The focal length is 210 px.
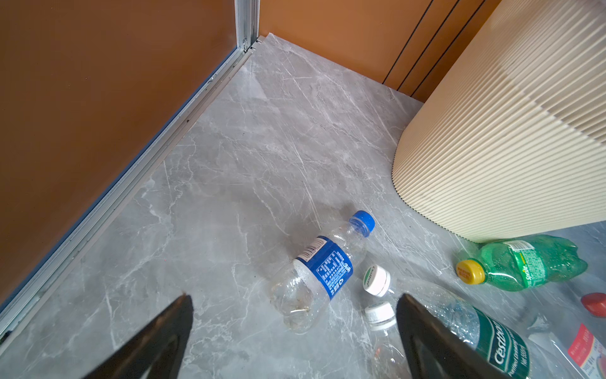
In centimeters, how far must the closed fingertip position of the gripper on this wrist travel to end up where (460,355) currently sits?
5.9

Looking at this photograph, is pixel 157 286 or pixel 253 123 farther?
pixel 253 123

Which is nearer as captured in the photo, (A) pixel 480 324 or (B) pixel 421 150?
(A) pixel 480 324

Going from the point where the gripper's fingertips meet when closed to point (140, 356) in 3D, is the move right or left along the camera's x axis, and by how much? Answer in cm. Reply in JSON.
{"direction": "left", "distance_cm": 4.5}

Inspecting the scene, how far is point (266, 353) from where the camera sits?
0.232m

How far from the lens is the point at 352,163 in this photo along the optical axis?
0.372 m

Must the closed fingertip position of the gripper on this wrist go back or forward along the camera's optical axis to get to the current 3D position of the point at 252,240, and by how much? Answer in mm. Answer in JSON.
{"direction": "forward", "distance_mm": 188}

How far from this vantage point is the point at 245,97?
0.393 meters

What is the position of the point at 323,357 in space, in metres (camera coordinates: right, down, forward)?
(0.032, 0.182, 0.241)

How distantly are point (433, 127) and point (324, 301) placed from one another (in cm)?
25.9

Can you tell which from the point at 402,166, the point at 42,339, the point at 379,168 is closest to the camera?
the point at 42,339

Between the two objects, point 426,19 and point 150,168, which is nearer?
point 150,168

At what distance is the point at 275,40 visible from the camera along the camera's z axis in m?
0.488

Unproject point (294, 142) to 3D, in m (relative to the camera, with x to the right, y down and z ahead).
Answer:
(-0.003, -0.071, 0.369)

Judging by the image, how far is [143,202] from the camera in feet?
0.913

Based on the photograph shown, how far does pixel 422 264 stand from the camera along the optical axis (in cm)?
31.4

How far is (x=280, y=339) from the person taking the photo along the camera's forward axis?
0.241 metres

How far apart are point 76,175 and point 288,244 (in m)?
0.274

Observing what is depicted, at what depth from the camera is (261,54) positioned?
456mm

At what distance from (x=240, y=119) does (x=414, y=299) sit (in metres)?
0.350

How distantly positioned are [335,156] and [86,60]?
13.20 inches

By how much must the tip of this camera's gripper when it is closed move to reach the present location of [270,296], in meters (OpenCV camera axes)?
(-0.029, 0.074, 0.164)

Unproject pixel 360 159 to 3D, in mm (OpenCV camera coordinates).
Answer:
(116, -45, 380)

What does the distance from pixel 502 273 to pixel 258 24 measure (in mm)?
631

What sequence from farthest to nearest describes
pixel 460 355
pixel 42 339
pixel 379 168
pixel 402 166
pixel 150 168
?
pixel 379 168 → pixel 402 166 → pixel 150 168 → pixel 42 339 → pixel 460 355

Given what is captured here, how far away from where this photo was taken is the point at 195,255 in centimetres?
26.2

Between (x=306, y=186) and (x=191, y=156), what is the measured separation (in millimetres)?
180
